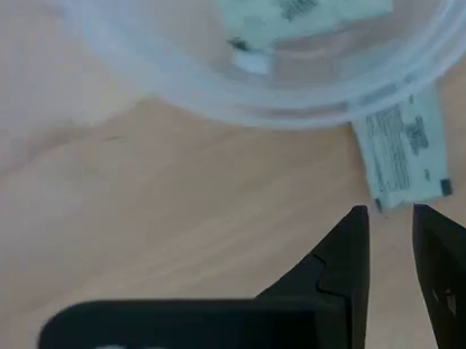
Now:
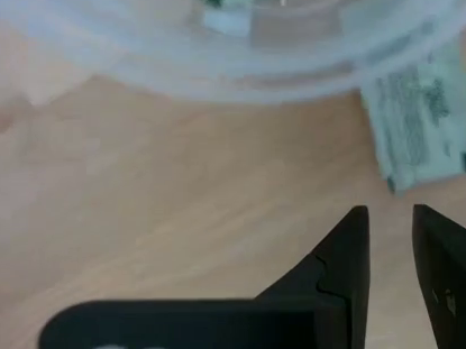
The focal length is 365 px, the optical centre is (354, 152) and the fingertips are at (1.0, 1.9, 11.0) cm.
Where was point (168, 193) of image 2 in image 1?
[185, 209]
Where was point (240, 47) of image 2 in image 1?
[260, 85]
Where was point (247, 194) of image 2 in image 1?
[250, 213]
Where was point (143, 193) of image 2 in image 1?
[163, 208]
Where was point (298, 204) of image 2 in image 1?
[293, 222]
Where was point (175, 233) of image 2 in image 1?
[187, 245]
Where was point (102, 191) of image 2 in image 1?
[131, 204]
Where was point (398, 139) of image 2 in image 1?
[385, 166]
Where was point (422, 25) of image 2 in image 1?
[405, 76]
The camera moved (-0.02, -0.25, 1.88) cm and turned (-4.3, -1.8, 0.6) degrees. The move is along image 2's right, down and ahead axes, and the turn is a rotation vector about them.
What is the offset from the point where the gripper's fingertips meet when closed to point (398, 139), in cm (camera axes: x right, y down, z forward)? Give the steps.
Match in image 1: (385, 166)
Lens distortion: small
Corrected for the turn = (385, 166) rotated by (4.3, 1.8, -0.6) degrees = (397, 138)
Parallax in x = 397 - 398 = -1 px, too small to triangulate
Estimated depth ≈ 11.8 cm
Right of the camera = (x - centre x) × depth / focal length = (398 - 354) × 11.8 / 365 = 1.4 cm
Down from the camera = (y - centre y) × depth / focal length = (139 - 152) × 11.8 / 365 = -0.4 cm
From the fingertips = (right, down, depth) - fingertips = (1.4, -0.4, 11.8) - (1.0, 1.9, 11.0) = (0.4, -2.3, 0.8) cm
Would the fingertips close on that exact spot? no
